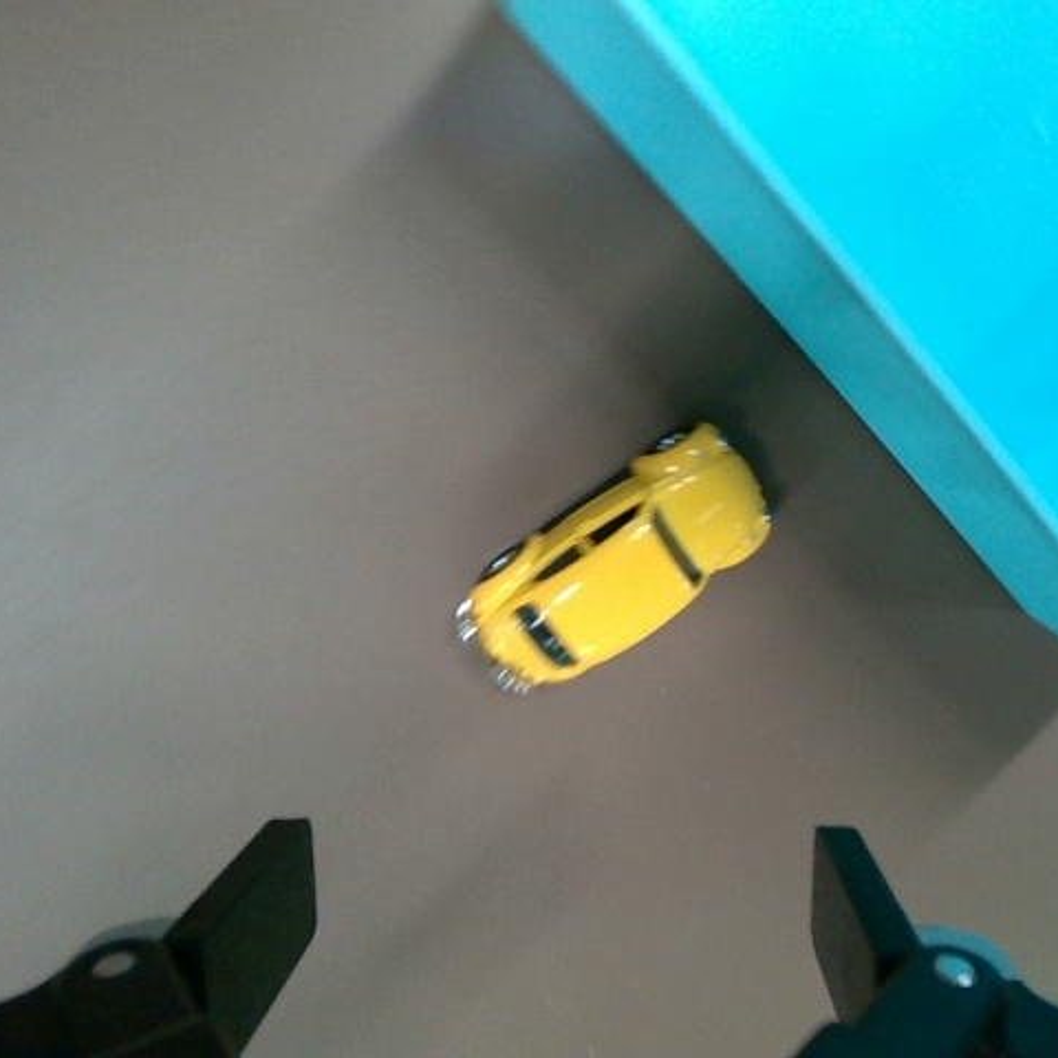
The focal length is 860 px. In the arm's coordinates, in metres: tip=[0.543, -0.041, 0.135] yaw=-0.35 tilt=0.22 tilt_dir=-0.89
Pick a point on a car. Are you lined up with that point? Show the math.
Car: at (569, 596)
Spot straight below the gripper: (521, 638)
Offset right in the image ≈ 0.015 m
Offset up in the image ≈ 0.014 m
Image right, in the arm's axes = (cos(yaw), sin(yaw)) = (cos(-0.35), sin(-0.35)) = (0.939, -0.343)
Image up, in the arm's axes = (-sin(yaw), cos(yaw)) = (0.343, 0.939)
Move = offset right × image right + offset up × image up = 0.015 × (0.939, -0.343) + 0.014 × (0.343, 0.939) = (0.019, 0.008) m
New position = tip + move = (0.543, -0.041) + (0.019, 0.008) = (0.562, -0.033) m
Length of the move = √(0.019² + 0.008²) = 0.021 m
Lined up (within 0.02 m)? 0.021 ≥ 0.02, so no
